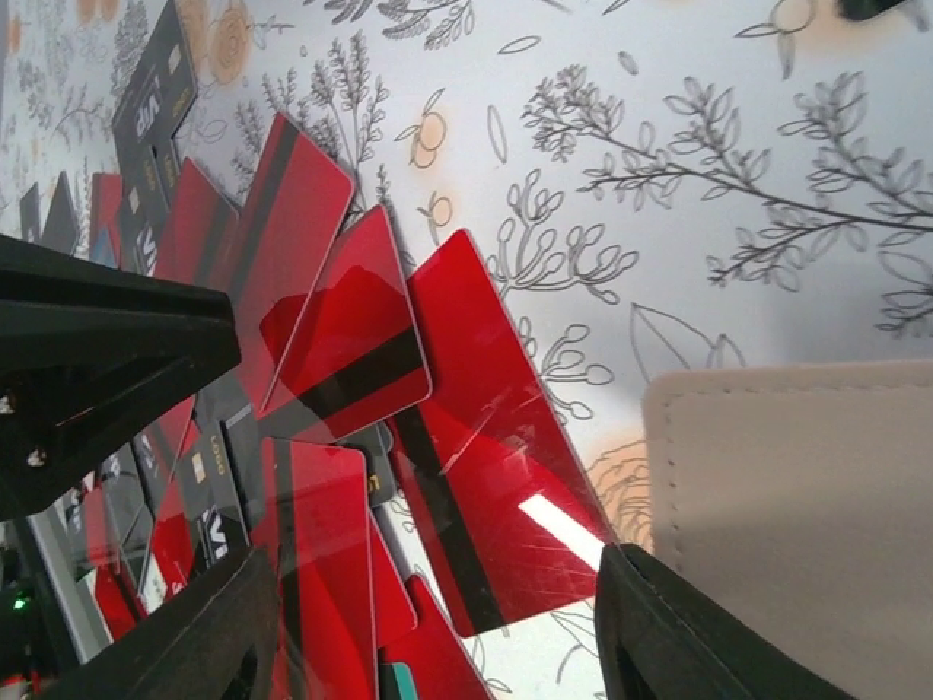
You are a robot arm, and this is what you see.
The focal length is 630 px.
If someone denied that the black card near (31, 218) is nearer the camera than the red VIP card near (512, 525), would they be right or wrong?
Answer: right
If a photographer sorted just the red VIP card near (512, 525) and the black card near (31, 218) into near and far layers, would the black card near (31, 218) go in the background or the foreground?
Answer: the background
Is pulling the black card near (31, 218) to the right in the photo a way to move it away from the red VIP card near (512, 525)?
Answer: no
If y counts upward from the bottom of the image, does max(y of the red VIP card near (512, 525), y of the black card near (31, 218)) equal the y of the red VIP card near (512, 525)?
Answer: no
With x counting up from the image's left edge, would assigning the black card near (31, 218)'s x to the red VIP card near (512, 525) by mistake give an x that is too small or too large?
Answer: too small
